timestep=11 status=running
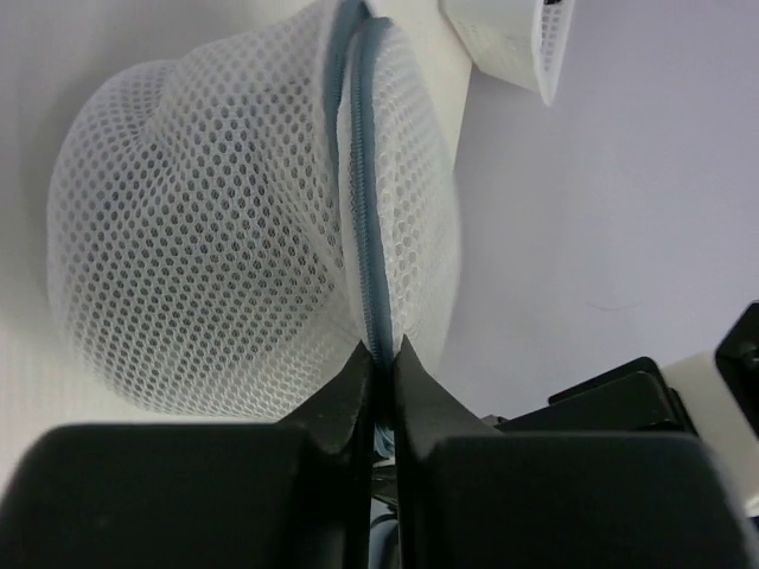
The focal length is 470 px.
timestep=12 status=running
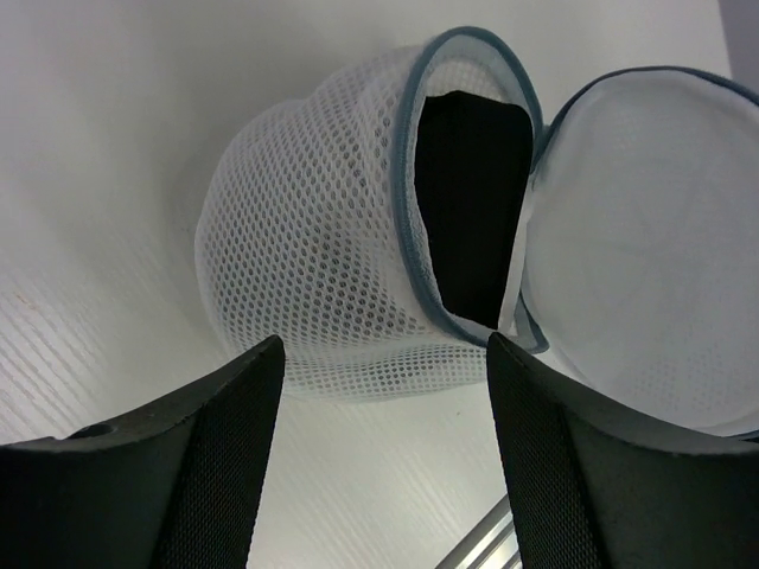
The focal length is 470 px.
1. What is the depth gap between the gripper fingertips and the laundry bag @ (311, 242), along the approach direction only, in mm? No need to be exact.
30 mm
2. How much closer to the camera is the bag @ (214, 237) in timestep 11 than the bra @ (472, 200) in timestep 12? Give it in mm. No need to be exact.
68 mm
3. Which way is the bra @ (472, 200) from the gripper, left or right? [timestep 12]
Right
